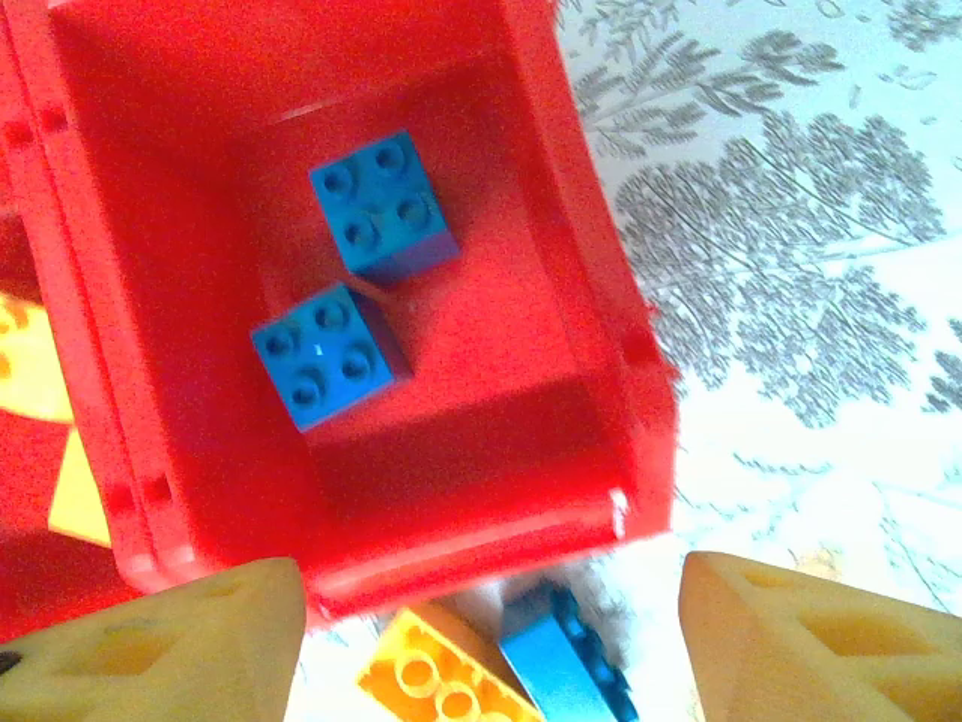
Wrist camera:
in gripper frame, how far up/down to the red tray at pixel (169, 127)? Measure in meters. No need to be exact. 0.06 meters up
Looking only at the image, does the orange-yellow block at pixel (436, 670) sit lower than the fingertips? yes
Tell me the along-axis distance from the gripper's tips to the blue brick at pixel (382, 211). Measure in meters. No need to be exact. 0.10 meters
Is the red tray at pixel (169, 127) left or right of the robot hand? left
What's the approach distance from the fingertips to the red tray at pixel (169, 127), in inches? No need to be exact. 5 inches
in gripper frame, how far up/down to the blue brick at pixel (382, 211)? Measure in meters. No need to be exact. 0.04 meters up
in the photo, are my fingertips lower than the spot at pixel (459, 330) yes
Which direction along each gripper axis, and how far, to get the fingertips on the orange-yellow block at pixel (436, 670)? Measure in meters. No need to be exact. 0.02 meters left, 0.10 meters down, 0.06 meters forward
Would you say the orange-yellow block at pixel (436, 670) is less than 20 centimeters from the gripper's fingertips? yes
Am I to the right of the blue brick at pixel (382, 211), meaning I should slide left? yes
